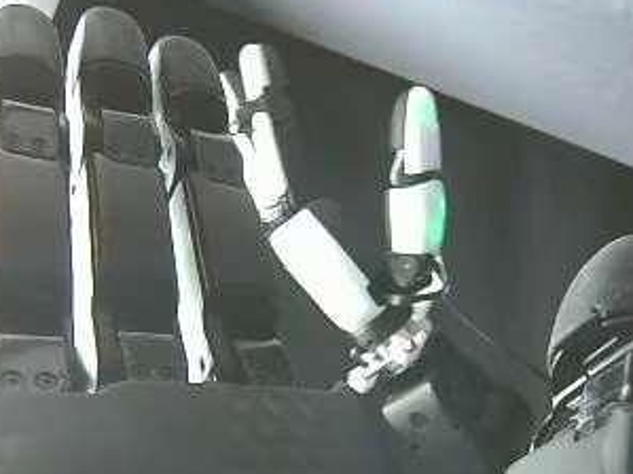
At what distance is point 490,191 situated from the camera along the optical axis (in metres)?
0.830

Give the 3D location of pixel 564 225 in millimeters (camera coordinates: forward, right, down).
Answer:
(834, 292, -12)

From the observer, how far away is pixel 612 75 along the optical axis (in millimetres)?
599

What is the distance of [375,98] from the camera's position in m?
0.855

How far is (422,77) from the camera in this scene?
2.669 ft

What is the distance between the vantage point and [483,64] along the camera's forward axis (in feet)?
2.305

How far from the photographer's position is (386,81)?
2.820 feet

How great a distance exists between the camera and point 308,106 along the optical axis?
0.845m

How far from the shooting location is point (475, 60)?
0.698 meters

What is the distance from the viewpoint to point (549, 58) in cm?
62.3
